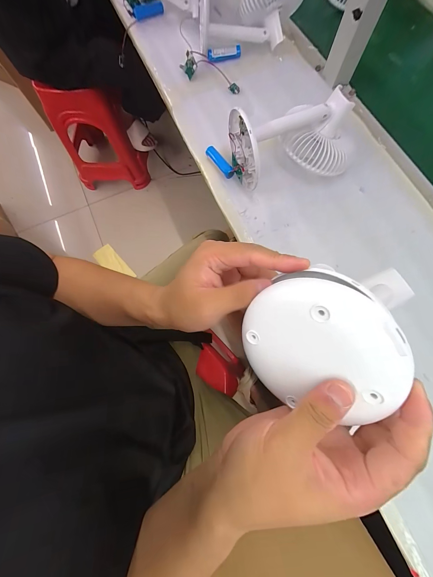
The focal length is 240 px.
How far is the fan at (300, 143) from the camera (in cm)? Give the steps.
Edge pixels: (205, 153), (343, 121)
True span ≈ 22.0 cm
Span in pixels = √((343 - 205)² + (153 - 121)²) = 142 px
Distance from the camera = focal length × true span / span in pixels = 240 × 22.0 / 142 = 37.2 cm
